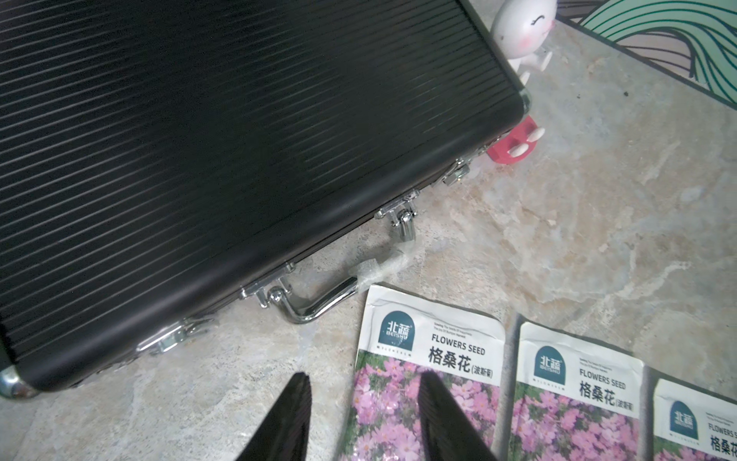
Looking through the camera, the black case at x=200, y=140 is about 13 cm away.
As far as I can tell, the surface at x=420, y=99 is 16 cm from the camera.
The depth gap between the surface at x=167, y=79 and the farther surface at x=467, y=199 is 8 cm.
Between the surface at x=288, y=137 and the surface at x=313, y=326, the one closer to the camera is the surface at x=288, y=137.
